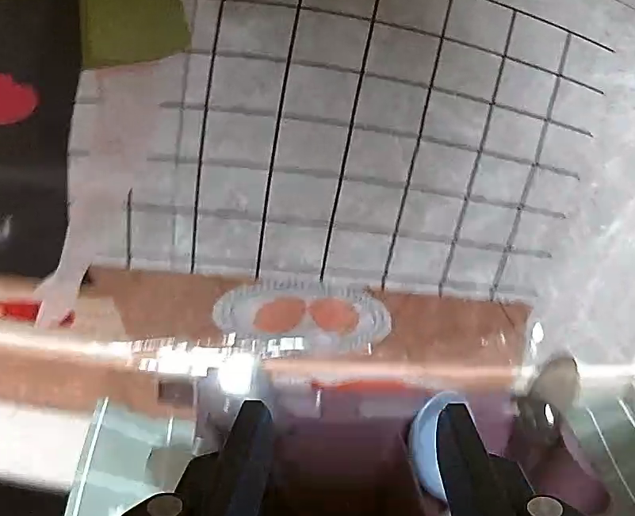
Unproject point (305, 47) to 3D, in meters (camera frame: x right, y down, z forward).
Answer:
(-0.008, -0.114, 0.247)

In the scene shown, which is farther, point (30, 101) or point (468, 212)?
point (468, 212)

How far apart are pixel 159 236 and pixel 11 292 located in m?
0.120

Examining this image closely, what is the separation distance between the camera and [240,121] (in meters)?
0.261

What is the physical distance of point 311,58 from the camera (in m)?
0.250

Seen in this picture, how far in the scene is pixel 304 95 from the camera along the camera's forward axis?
258 mm

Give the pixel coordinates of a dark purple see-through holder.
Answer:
[342,456]

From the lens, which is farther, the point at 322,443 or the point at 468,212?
the point at 468,212

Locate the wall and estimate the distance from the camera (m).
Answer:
(350, 107), 0.264 m

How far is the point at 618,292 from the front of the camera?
0.342 m

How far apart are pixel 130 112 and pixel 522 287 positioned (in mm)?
283

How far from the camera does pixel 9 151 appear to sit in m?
0.249

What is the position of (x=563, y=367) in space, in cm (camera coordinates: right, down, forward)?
(12.7, 5.6, 22.6)

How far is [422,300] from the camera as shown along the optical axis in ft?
1.060

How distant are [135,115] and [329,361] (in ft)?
0.673

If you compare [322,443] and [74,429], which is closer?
[322,443]

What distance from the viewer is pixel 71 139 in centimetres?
25.2

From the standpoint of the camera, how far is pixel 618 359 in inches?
14.75

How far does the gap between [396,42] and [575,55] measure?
0.391 feet
